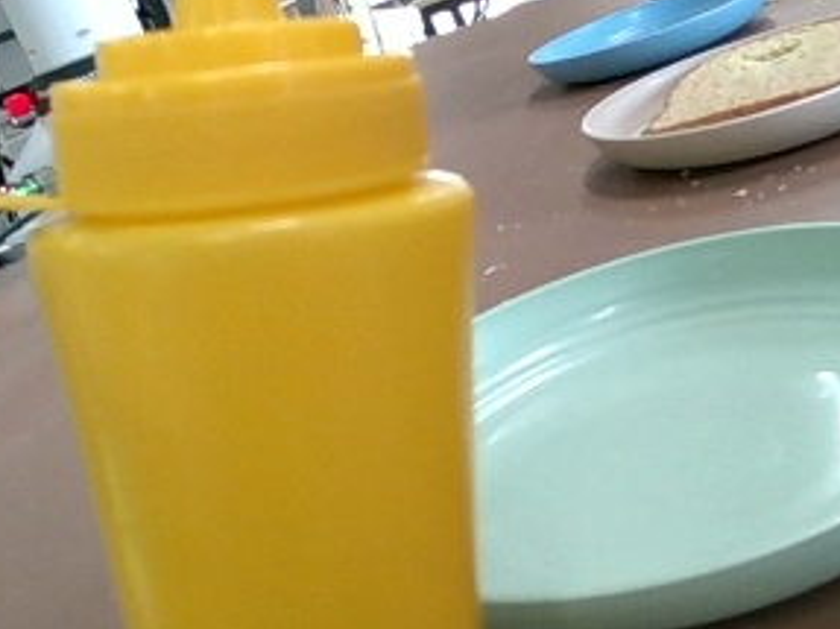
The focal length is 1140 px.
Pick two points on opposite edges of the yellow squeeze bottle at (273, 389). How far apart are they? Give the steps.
Real size ~ 3.4 cm
Edges: (72, 395), (470, 384)
Size in pixels = sqrt((470 - 72)**2 + (395 - 384)**2) = 398 px
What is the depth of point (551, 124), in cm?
79.5
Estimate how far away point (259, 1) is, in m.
0.093
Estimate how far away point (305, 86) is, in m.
0.085
